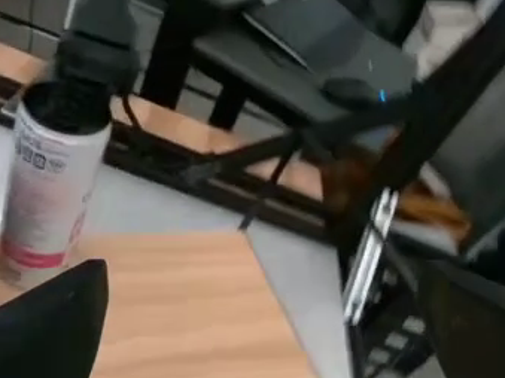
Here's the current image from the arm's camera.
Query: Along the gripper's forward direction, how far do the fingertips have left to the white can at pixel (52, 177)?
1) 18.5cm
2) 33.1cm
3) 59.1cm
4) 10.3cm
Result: 1) 18.5cm
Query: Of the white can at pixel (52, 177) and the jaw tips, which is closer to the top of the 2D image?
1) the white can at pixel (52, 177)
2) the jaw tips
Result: 1) the white can at pixel (52, 177)
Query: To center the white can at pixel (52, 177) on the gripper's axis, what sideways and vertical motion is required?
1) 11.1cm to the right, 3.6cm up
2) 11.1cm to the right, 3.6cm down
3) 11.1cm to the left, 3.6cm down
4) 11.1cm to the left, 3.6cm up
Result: 3) 11.1cm to the left, 3.6cm down
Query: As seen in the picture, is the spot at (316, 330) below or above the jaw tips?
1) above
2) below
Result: 2) below
